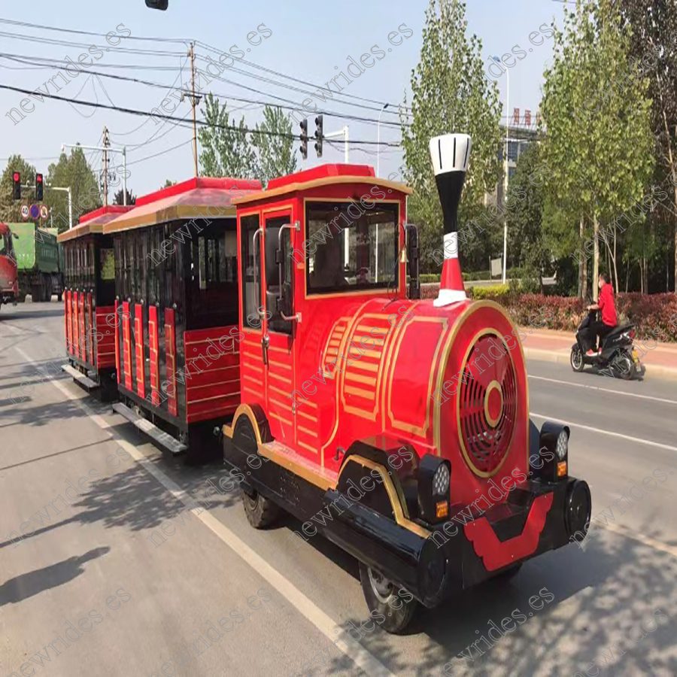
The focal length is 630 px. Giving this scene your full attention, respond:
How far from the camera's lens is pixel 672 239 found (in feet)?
69.6

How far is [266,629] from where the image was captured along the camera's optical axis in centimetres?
380

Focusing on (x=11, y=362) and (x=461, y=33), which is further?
(x=461, y=33)

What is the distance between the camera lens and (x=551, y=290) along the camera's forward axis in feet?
90.2

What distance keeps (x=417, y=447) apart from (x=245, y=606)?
156cm

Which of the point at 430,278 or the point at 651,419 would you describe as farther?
the point at 430,278

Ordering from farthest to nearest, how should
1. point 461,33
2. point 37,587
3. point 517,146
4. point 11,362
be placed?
point 517,146, point 461,33, point 11,362, point 37,587

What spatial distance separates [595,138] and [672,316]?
15.4 ft

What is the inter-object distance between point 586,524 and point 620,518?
158 cm

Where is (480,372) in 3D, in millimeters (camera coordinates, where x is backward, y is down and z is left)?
(-3816, 206, -854)

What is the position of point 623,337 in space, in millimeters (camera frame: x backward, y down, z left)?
(-11570, -21, -5212)

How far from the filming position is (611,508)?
18.1 feet

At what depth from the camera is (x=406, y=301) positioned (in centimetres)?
438

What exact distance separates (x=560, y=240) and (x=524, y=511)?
66.8ft

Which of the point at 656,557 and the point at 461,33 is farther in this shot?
the point at 461,33

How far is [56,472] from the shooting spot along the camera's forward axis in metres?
6.90

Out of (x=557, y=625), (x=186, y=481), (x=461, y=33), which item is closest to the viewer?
(x=557, y=625)

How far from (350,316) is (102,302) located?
6.70 meters

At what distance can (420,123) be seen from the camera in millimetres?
18422

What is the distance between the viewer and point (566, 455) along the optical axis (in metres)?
4.07

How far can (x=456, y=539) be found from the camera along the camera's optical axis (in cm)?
332

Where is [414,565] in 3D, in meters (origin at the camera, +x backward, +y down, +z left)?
(-3.18, 1.14, -0.38)

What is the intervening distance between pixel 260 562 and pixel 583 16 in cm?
1562
